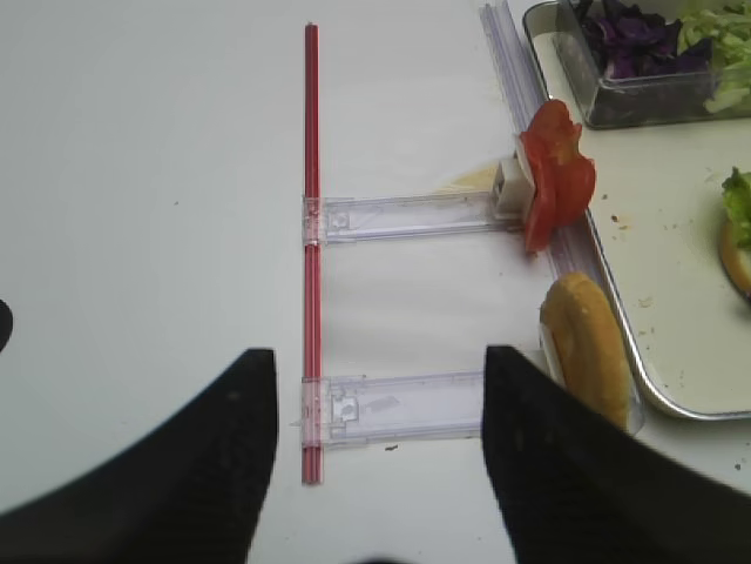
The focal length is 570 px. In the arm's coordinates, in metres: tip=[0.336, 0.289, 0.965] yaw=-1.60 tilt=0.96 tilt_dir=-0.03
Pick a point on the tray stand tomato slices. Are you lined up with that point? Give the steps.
Tray stand tomato slices: at (554, 175)
Spot straight below the gripper: (372, 537)
Offset right in the image ≈ 0.114 m
Offset up in the image ≈ 0.198 m
Image right, in the arm's axes = (cos(yaw), sin(yaw)) = (cos(-1.60), sin(-1.60)) = (-0.029, -1.000)
Image up, in the arm's axes = (-sin(yaw), cos(yaw)) = (1.000, -0.029)
Move = offset right · image right + offset up · image up = 0.114 · (-0.029, -1.000) + 0.198 · (1.000, -0.029) = (0.195, -0.120) m
Goal = tip + move = (0.336, 0.289) + (0.195, -0.120) = (0.531, 0.169) m
Length of the move = √(0.195² + (-0.120)²) = 0.229 m
Lined up (within 0.02 m)? 0.229 ≥ 0.02, so no
